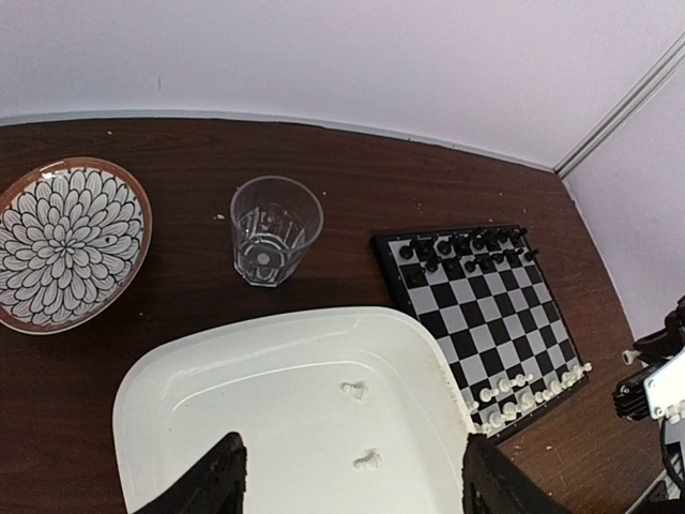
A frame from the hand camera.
Between pixel (626, 272) and pixel (473, 19), the nearer to the camera turns out to be pixel (473, 19).
Between pixel (97, 438) and pixel (189, 129), the nearer to the camera turns out to be pixel (97, 438).
Between pixel (560, 274) and pixel (419, 462), the nearer to the camera turns out to be pixel (419, 462).
